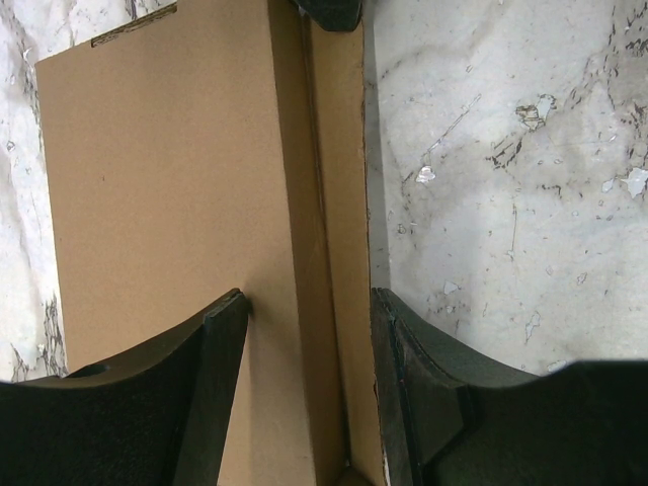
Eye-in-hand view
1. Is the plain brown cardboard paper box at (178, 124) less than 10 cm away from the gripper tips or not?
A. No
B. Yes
B. Yes
